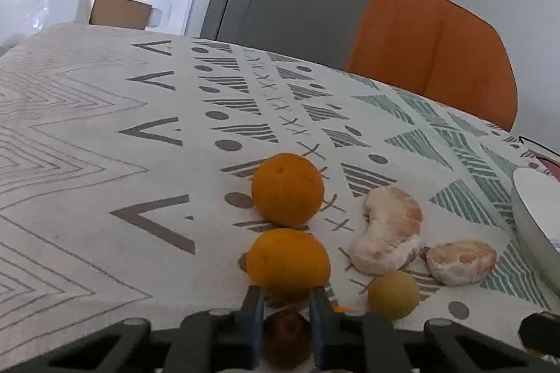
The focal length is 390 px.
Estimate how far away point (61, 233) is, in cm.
16.8
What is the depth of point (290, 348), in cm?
14.7
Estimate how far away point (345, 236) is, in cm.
24.5
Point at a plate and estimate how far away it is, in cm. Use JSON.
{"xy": [550, 214], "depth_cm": 37.0}
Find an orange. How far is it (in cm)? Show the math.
Position in the image: (288, 188)
Edges: (261, 164), (313, 215)
Size in the image = √((313 - 261)² + (215 - 164)²) = 73 px
True size ≈ 4.2 cm
Distance = focal length · true size / size in the image = 390 · 4.2 / 73 = 22.4 cm
